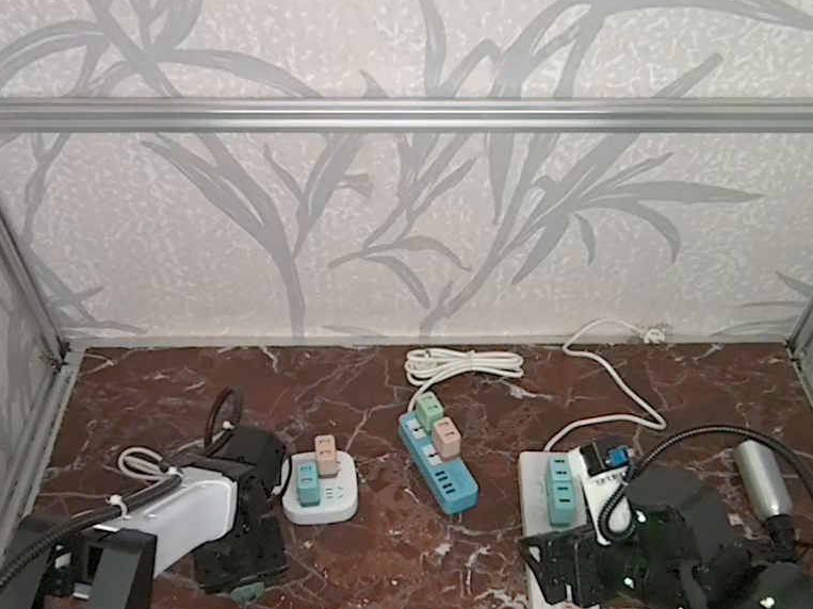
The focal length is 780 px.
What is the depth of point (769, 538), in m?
1.014
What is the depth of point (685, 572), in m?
0.588
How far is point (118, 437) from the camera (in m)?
1.138
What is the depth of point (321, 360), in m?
1.235
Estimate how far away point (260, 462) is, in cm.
82.8
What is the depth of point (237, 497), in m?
0.727
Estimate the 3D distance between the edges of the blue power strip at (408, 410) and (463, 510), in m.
0.167
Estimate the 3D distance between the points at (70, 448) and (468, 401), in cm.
58.0
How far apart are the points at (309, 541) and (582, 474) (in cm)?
43.2
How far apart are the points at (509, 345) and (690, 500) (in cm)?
70.0
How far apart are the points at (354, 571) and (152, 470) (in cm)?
31.5
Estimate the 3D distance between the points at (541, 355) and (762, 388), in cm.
33.6
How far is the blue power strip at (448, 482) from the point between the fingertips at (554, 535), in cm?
26.2
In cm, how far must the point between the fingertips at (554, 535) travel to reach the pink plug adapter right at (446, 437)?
26.9
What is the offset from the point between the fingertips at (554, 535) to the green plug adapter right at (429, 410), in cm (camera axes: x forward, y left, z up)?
26.5, 11.6, 12.9
